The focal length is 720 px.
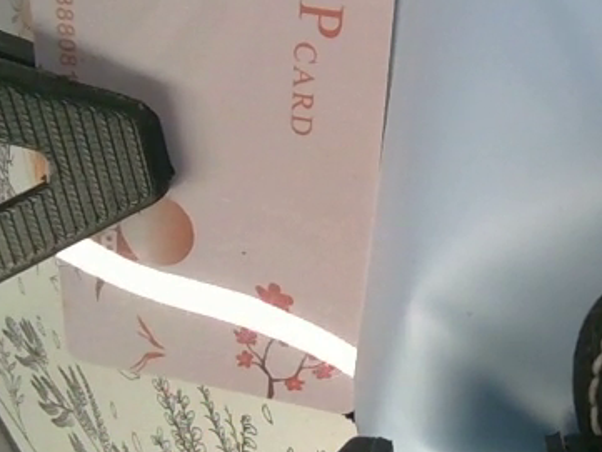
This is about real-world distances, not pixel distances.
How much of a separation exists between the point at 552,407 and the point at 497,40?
4.7cm

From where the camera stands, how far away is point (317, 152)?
109mm

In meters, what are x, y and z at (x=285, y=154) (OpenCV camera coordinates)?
(-0.002, -0.011, 0.111)

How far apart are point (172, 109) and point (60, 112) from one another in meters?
0.01

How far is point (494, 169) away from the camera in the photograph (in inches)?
3.38

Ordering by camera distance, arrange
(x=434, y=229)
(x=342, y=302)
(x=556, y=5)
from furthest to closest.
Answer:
1. (x=342, y=302)
2. (x=434, y=229)
3. (x=556, y=5)

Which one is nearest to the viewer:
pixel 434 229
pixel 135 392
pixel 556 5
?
pixel 556 5

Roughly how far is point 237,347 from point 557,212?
2.66 inches

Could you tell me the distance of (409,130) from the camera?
95 mm

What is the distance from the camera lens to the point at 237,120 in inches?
4.39

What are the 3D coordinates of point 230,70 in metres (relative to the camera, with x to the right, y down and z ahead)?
(-0.009, -0.022, 0.108)

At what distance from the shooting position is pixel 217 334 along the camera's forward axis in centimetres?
13.0

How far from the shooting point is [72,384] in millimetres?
230

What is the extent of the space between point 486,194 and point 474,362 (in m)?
0.02

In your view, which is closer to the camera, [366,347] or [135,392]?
[366,347]

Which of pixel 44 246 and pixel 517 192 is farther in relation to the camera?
pixel 44 246

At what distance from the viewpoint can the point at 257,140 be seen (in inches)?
4.40

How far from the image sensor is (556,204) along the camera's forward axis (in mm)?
81

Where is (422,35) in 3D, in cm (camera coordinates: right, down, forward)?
(1.5, -2.4, 8.9)

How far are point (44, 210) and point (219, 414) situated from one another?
0.07 m

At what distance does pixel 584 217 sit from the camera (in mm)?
78

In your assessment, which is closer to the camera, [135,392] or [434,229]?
[434,229]

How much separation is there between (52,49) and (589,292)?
0.09 metres
